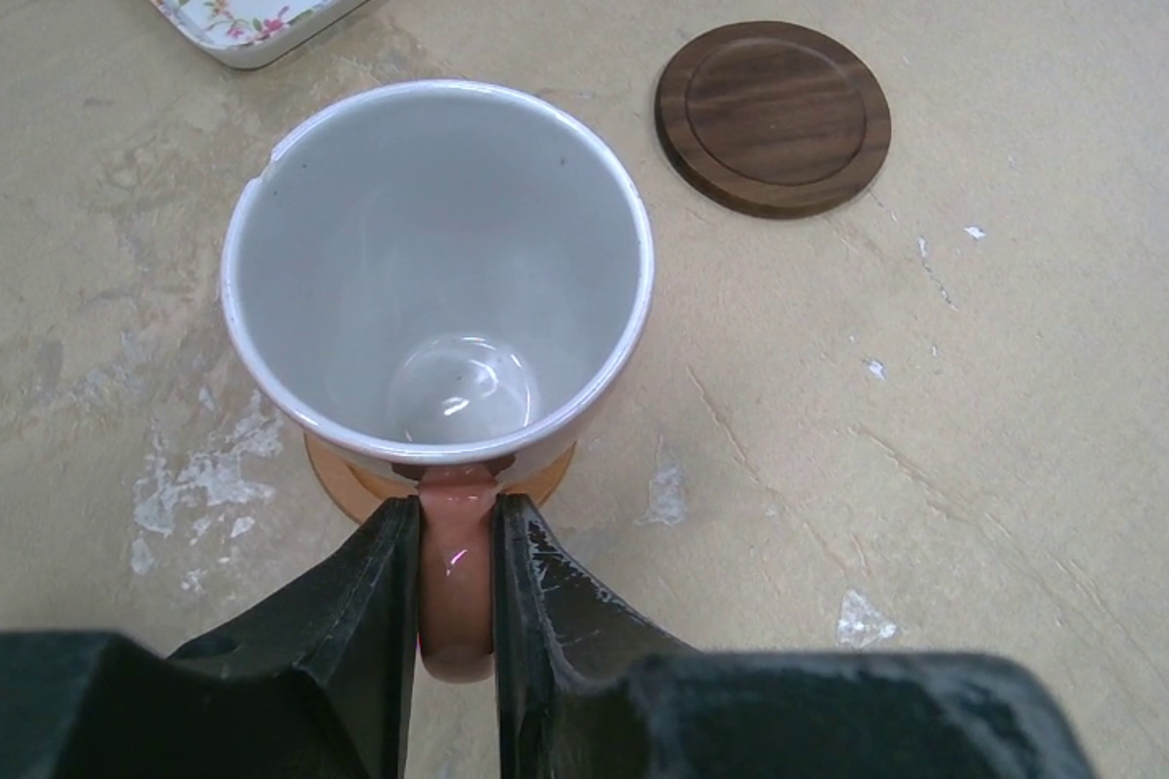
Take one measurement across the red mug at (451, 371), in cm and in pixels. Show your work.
True size ≈ 7.3 cm
Edge pixels: (221, 268), (578, 428)
Size in the image = √((578 - 221)² + (428 - 268)²) = 391 px
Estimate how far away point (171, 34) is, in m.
0.29
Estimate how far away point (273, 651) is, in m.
0.07
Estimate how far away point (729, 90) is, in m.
0.27
